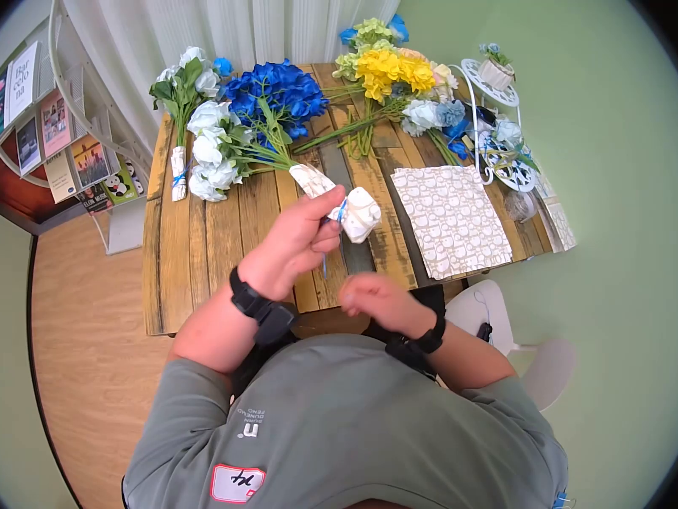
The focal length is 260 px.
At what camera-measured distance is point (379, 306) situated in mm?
361

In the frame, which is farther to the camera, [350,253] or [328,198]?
[350,253]

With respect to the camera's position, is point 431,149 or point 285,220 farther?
point 431,149

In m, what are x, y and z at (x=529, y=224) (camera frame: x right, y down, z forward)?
(0.567, -0.094, 0.620)

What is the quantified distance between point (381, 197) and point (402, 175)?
8.8 cm

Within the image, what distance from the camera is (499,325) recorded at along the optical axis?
2.665 feet

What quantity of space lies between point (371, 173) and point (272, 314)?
0.415 meters

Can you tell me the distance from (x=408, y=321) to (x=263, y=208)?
368 mm

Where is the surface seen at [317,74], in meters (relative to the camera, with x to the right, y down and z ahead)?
(-0.062, -0.594, 0.712)

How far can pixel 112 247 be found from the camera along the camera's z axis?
1072 mm

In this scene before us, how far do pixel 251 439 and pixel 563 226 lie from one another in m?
0.906

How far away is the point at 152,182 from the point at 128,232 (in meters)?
0.965

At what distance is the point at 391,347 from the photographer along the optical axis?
390 mm

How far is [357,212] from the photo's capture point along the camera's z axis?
1.009 ft

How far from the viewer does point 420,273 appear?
1.744 feet

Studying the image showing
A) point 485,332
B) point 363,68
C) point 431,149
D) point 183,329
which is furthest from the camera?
point 485,332

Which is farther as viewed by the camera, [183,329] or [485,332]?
[485,332]

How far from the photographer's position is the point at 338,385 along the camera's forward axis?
0.299 m

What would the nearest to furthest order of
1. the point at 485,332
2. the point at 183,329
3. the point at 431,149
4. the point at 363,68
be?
the point at 183,329 → the point at 363,68 → the point at 431,149 → the point at 485,332

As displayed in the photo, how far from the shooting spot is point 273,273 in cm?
32.6

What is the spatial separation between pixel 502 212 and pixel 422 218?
27.7 centimetres

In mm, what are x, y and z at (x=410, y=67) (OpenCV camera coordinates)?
(177, -445, 489)

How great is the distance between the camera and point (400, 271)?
1.733 ft
